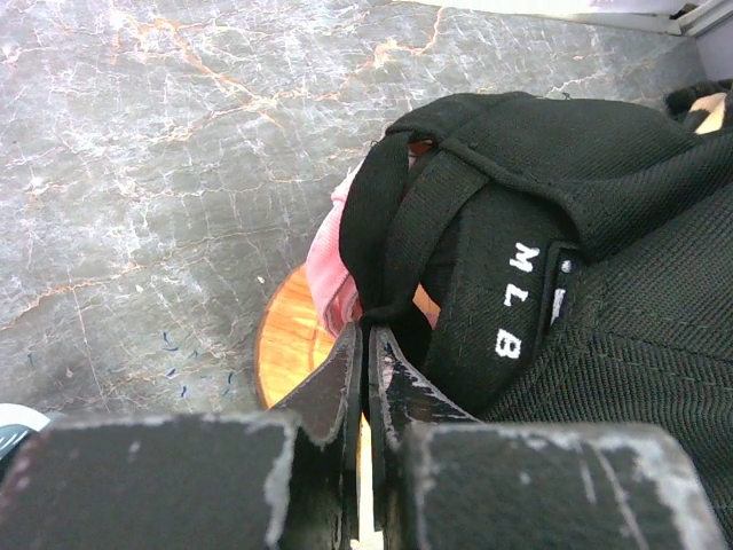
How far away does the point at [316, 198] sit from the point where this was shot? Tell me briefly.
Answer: Around 32.4 cm.
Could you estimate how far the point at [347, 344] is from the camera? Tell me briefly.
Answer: The depth is 11.9 cm.
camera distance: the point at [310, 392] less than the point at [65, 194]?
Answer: yes
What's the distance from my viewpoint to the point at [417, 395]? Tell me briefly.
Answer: Roughly 8.5 cm.
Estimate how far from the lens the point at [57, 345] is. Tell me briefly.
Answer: Somewhere near 24.5 cm.
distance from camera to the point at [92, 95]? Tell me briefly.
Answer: I'd estimate 27.3 cm.
